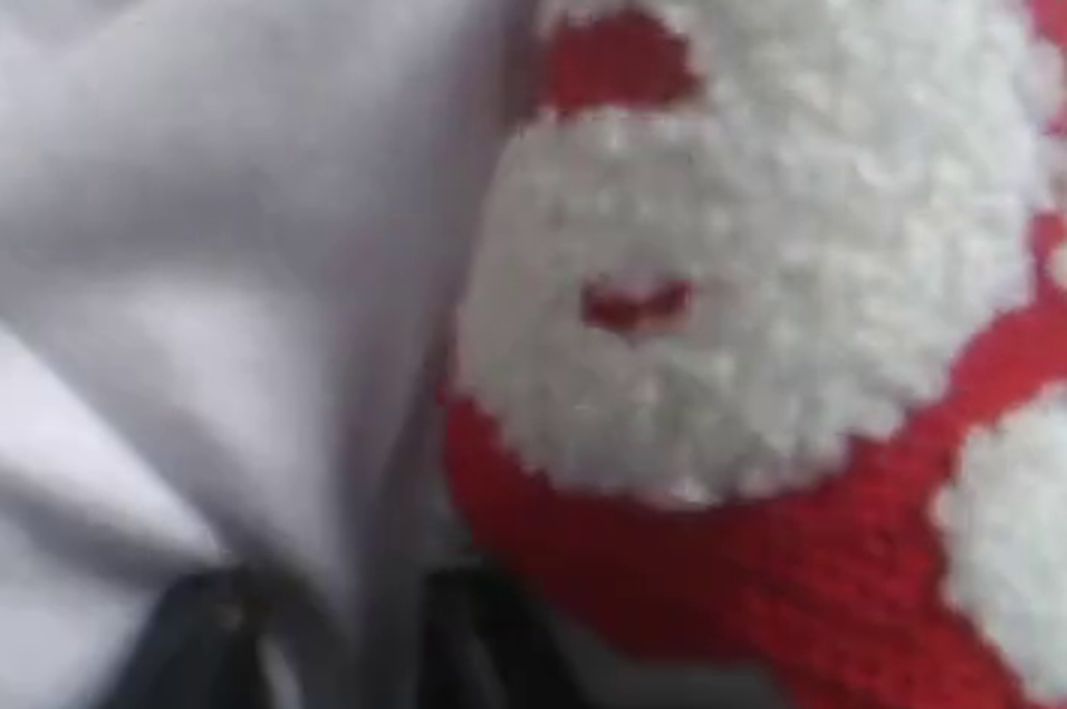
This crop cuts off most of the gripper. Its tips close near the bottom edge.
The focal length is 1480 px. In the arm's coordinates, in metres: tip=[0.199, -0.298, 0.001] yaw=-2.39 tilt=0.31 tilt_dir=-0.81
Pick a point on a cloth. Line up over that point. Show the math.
Cloth: at (157, 64)
Going straight down, the gripper lands at: (342, 683)
Error right in the image ≈ -0.015 m
Error up in the image ≈ 0.050 m
Image right, in the arm's axes = (cos(yaw), sin(yaw)) = (cos(-2.39), sin(-2.39)) = (-0.731, -0.683)
Image up, in the arm's axes = (-sin(yaw), cos(yaw)) = (0.683, -0.731)
Move = error right × image right + error up × image up = -0.015 × (-0.731, -0.683) + 0.050 × (0.683, -0.731) = (0.045, -0.026) m
Goal = tip + move = (0.199, -0.298) + (0.045, -0.026) = (0.244, -0.324) m
Length of the move = √(0.045² + (-0.026)²) = 0.052 m
Lined up already (within 0.02 m)? 0.052 ≥ 0.02, so no
